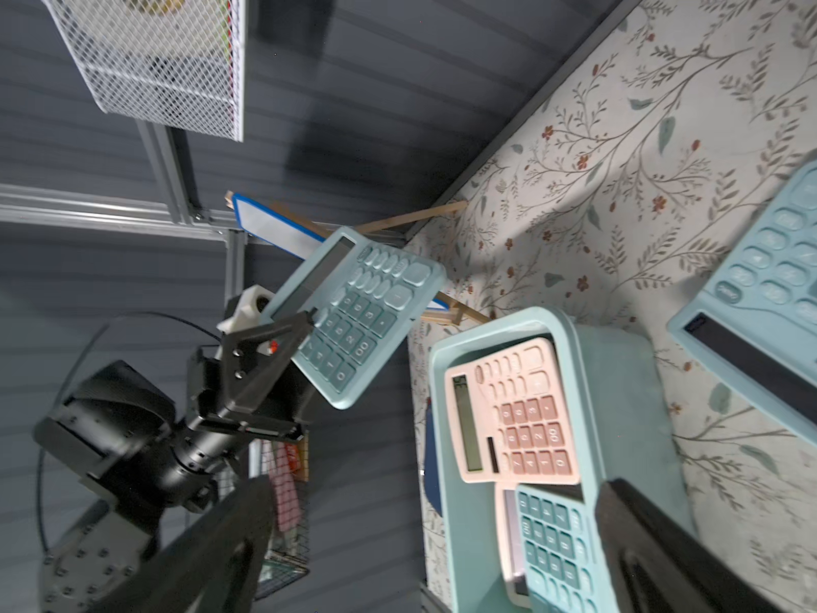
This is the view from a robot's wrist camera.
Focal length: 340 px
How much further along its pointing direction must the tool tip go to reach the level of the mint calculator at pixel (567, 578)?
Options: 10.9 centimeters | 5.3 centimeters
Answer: 10.9 centimeters
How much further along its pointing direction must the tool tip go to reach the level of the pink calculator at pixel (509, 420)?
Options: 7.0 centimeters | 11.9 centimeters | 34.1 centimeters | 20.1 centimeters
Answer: 20.1 centimeters
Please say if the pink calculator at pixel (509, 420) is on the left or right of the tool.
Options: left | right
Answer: right
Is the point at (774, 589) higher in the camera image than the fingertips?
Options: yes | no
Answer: no
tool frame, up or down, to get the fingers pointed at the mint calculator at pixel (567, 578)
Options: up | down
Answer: down
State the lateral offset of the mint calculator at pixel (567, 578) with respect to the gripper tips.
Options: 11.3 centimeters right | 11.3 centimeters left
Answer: 11.3 centimeters right
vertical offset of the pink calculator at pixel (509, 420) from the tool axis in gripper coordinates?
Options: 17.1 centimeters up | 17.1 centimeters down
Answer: 17.1 centimeters down
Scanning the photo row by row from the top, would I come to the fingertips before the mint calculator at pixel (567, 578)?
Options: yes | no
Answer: yes
